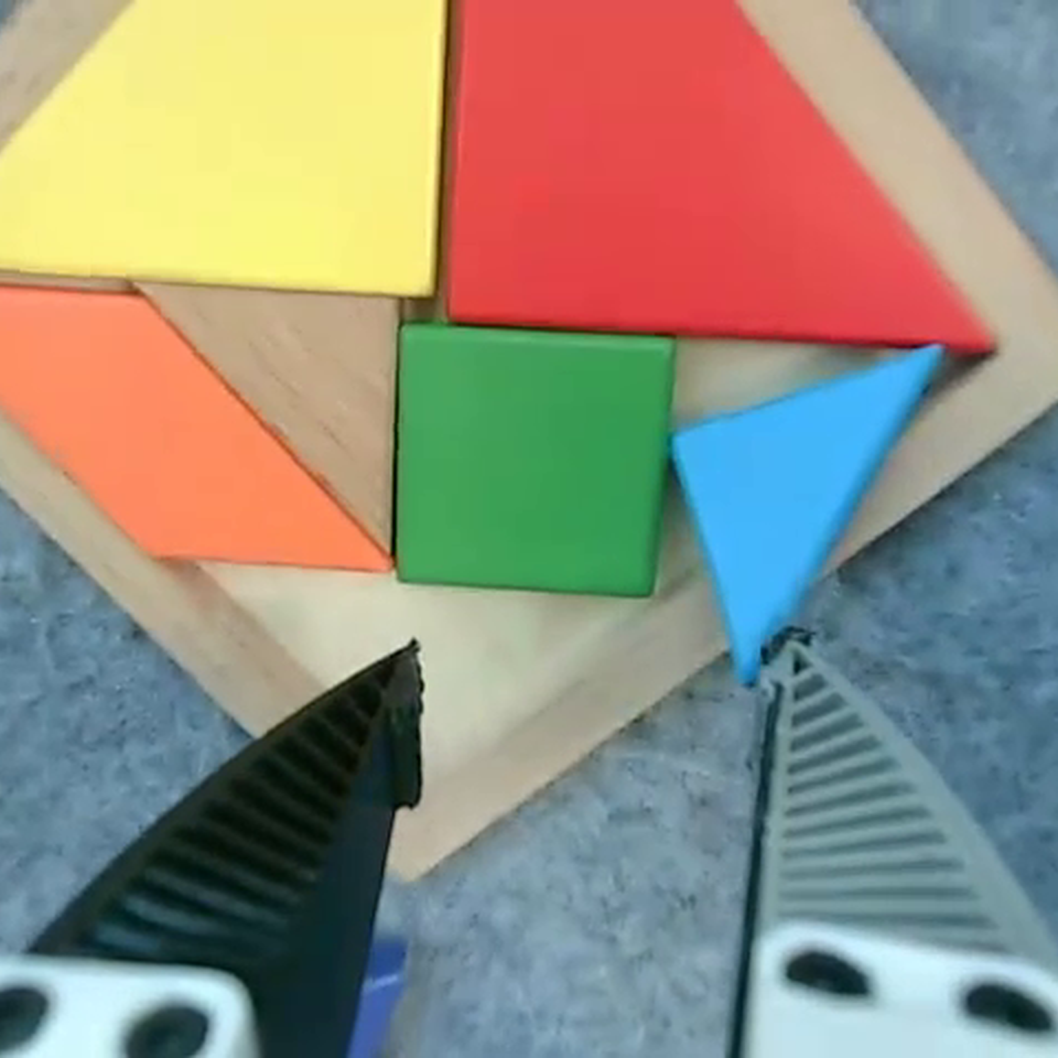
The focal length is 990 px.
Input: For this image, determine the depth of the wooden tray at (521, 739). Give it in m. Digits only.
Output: 0.145
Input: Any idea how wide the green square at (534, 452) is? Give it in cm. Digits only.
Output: 3.6
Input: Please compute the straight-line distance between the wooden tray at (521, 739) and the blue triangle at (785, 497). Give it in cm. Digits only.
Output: 5.1
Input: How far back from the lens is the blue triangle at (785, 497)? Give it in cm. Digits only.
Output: 12.5
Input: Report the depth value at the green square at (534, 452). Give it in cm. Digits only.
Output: 13.0
